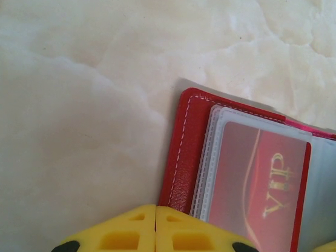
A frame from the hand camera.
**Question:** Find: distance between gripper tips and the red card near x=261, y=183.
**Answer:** 51 millimeters

